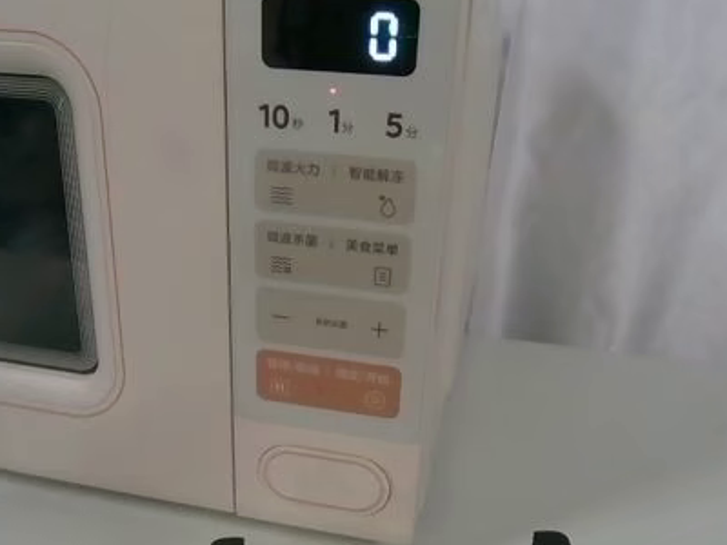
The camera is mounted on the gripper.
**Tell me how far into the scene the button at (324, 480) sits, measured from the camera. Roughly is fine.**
299 millimeters.

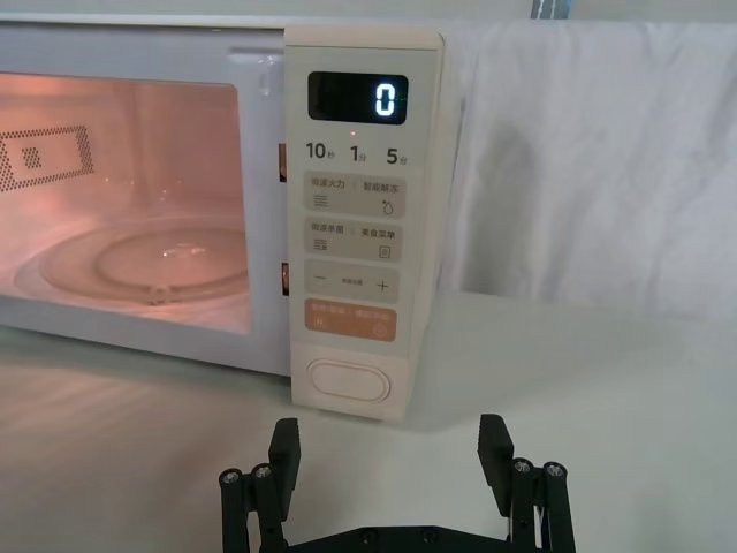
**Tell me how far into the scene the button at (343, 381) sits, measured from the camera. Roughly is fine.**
305 millimeters.

